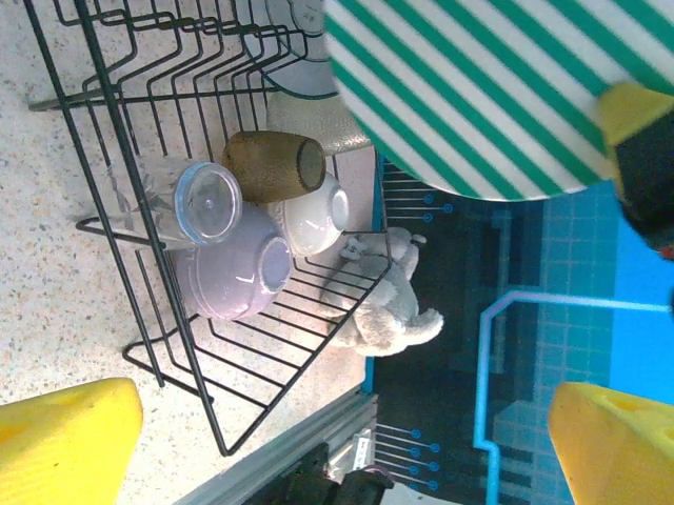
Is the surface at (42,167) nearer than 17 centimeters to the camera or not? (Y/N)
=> N
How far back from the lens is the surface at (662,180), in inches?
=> about 8.7 inches
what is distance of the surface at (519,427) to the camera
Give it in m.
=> about 0.721 meters
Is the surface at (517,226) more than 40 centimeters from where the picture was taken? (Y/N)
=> Y
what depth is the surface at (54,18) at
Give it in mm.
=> about 277 millimeters
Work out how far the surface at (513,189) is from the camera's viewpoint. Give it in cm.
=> about 28.3 centimeters
